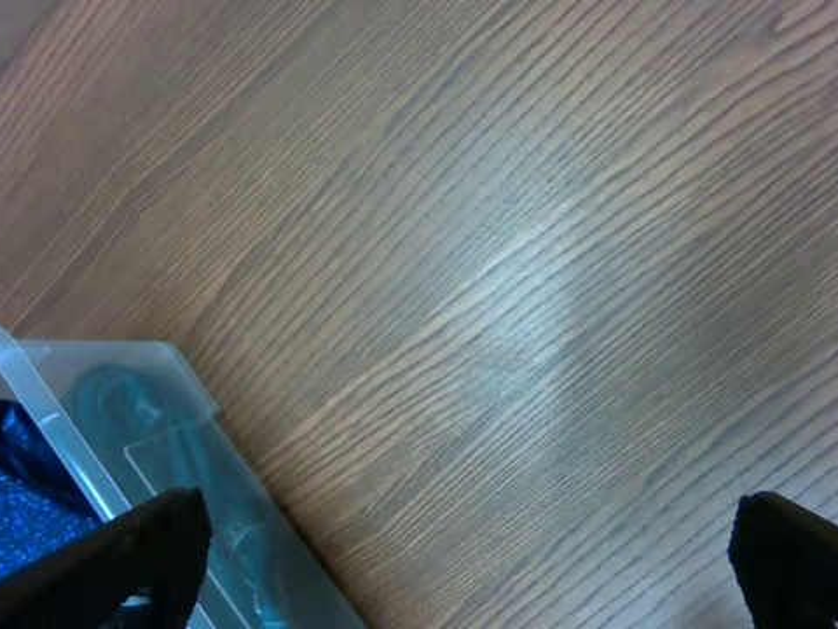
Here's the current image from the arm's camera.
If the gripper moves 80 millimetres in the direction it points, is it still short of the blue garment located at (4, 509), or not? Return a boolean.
true
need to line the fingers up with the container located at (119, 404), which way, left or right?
left
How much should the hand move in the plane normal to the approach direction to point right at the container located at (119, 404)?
217 millimetres to the left, then 124 millimetres down
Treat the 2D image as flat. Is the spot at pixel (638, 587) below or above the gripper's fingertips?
below
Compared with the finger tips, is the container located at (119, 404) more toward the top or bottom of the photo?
top
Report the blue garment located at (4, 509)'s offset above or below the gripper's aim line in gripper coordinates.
154 millimetres down
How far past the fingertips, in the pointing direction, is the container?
217 millimetres
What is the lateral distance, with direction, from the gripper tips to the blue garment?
255 millimetres to the left
